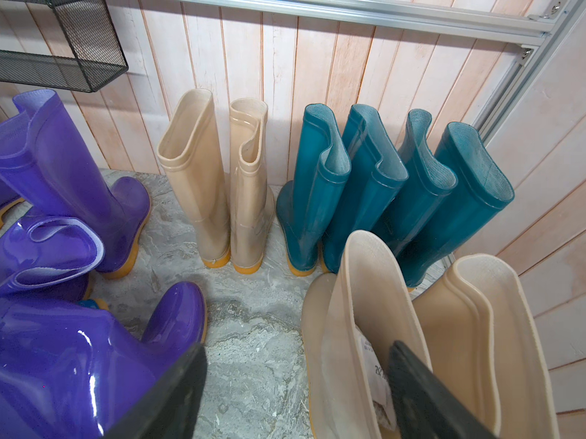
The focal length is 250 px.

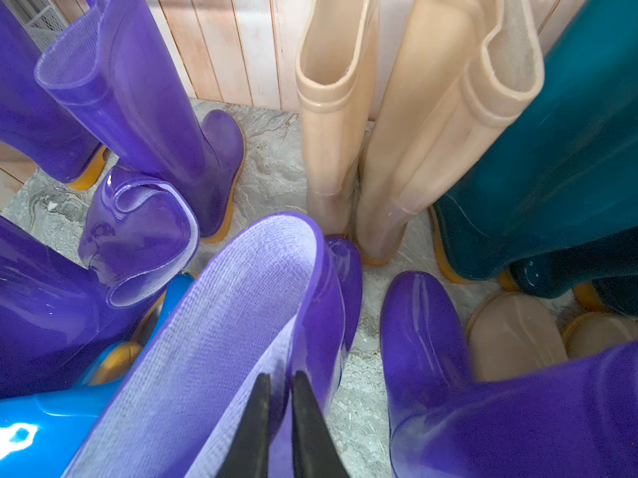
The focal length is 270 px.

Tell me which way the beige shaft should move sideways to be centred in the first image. Right.
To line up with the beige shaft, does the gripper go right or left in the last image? Right.
